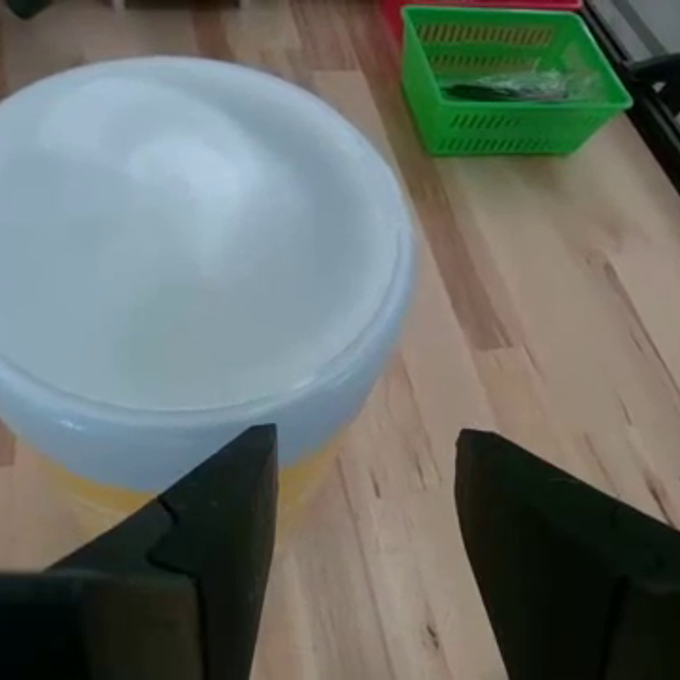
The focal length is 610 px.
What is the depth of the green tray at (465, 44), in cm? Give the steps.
True size ≈ 16.0 cm
Edge pixels: (403, 80), (618, 80)
Apparent size = 618 - 403 = 215 px
Distance = focal length · true size / apparent size = 610 · 16.0 / 215 = 45.4 cm
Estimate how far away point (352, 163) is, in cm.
14.7
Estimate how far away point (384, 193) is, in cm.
14.4
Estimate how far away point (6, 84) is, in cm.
44.0
